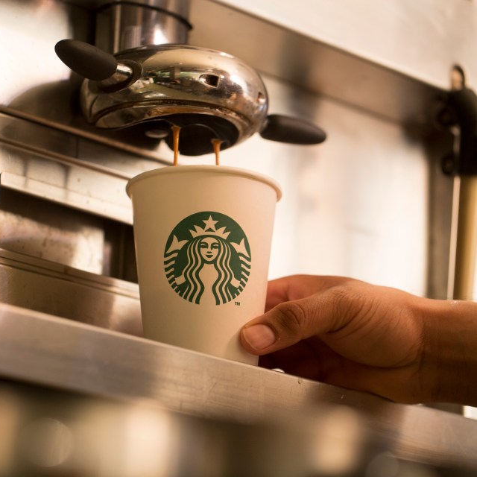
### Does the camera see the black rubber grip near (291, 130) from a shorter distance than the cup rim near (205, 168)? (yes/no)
No.

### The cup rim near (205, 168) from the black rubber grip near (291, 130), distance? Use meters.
0.17 m.

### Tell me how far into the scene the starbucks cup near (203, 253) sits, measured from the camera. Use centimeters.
81 cm.

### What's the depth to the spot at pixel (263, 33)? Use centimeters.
104 cm.

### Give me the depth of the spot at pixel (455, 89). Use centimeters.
116 cm.

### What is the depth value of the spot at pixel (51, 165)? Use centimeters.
92 cm.

